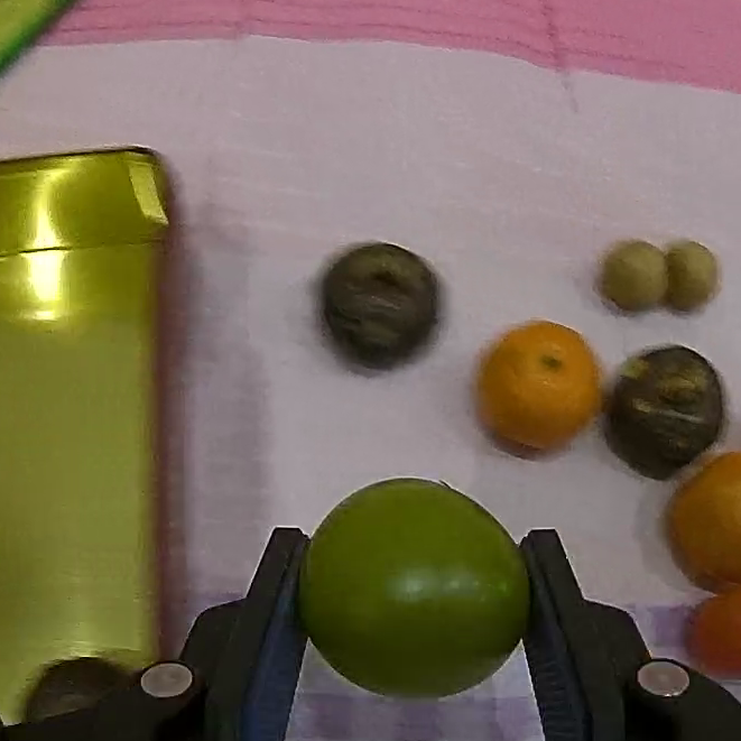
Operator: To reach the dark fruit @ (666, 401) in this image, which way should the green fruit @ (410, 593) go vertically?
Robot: Up.
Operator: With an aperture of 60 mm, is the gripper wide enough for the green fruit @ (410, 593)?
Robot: Yes.
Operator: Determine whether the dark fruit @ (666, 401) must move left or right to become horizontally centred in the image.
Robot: Left.
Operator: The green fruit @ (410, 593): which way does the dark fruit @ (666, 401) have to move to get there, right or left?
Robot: Left.
